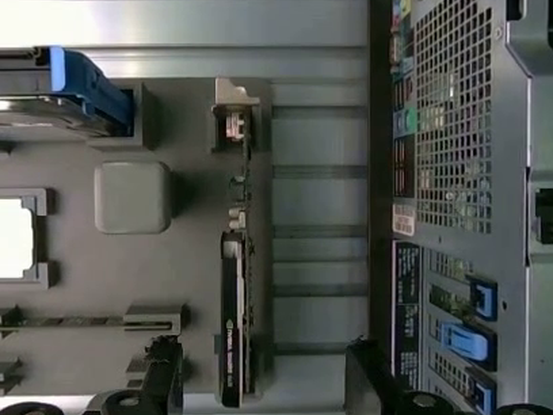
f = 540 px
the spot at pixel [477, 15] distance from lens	23 cm
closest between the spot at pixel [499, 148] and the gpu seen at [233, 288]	the spot at pixel [499, 148]
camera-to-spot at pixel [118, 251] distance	34 cm
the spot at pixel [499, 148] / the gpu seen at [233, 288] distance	14 cm
